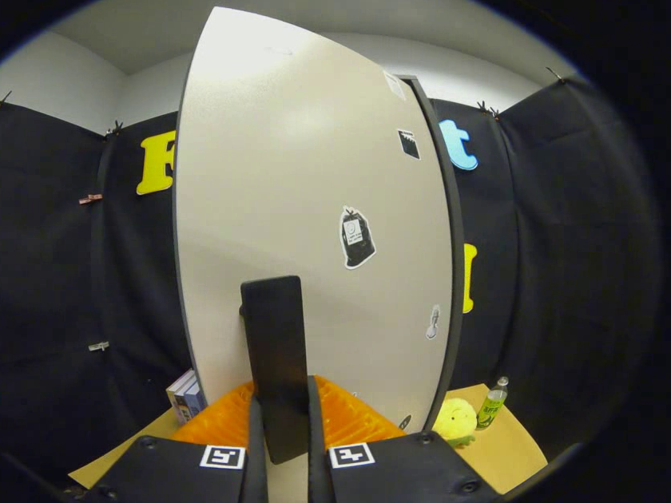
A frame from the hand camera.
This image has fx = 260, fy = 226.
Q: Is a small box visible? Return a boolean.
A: True
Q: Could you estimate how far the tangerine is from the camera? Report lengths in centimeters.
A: Not found.
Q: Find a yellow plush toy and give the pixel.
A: (x=456, y=421)
